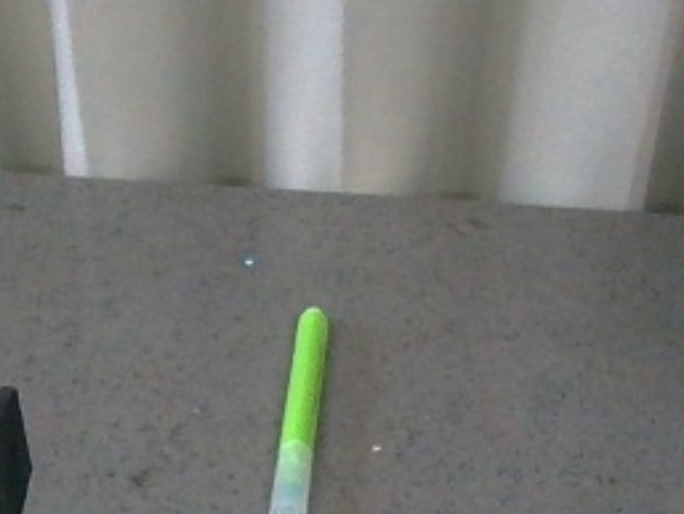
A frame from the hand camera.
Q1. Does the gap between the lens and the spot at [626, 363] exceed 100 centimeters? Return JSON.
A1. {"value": false}

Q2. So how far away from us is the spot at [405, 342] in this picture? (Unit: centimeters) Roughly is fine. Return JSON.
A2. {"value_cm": 55}

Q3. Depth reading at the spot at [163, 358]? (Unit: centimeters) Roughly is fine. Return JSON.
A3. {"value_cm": 53}

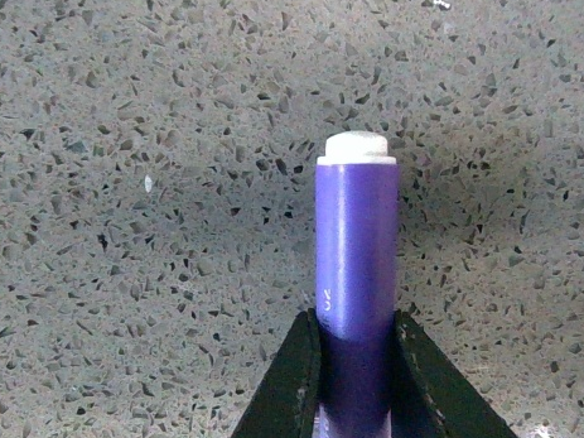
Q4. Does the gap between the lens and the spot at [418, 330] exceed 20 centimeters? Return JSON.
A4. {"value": false}

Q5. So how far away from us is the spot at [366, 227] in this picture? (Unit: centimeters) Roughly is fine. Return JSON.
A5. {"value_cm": 9}

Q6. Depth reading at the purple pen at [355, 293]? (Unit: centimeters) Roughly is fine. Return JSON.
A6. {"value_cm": 9}

